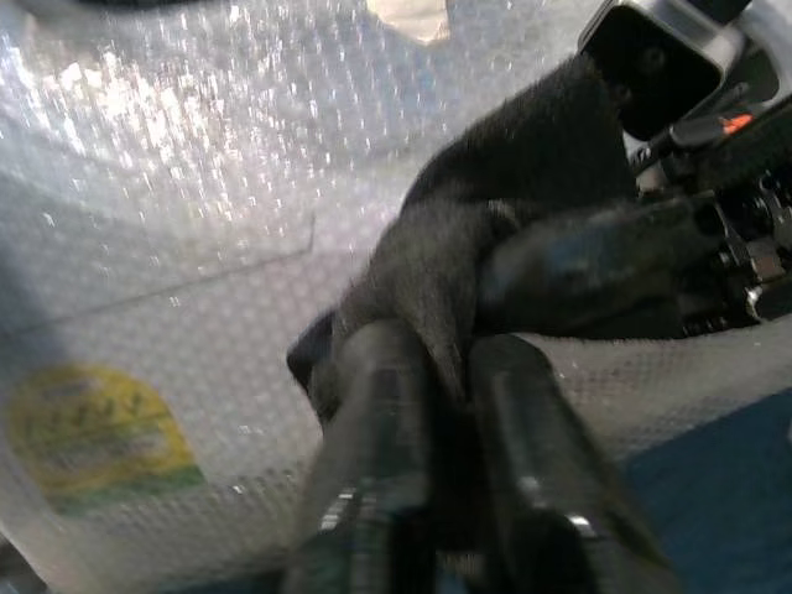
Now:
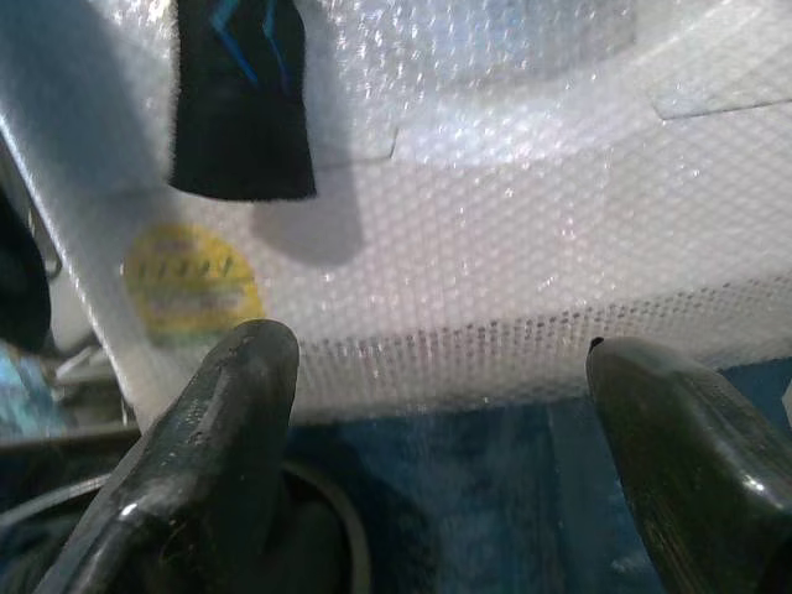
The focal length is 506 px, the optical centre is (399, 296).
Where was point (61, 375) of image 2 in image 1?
out of view
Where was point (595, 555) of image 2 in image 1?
out of view
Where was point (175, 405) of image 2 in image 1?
on the gripper
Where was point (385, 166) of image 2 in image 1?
[306, 260]
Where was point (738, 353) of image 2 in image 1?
[733, 398]
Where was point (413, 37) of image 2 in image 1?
[314, 114]
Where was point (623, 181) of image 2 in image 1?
hidden
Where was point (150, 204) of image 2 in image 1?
[27, 347]
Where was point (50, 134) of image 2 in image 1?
out of view
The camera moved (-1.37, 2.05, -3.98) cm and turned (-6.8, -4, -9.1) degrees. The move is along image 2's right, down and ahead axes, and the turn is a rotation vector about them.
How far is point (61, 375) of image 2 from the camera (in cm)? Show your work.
Match in image 1: out of view, so can't triangulate
Depth ~ 60.1 cm
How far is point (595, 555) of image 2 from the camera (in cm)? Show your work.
Match in image 1: out of view, so can't triangulate
Depth ~ 37.2 cm
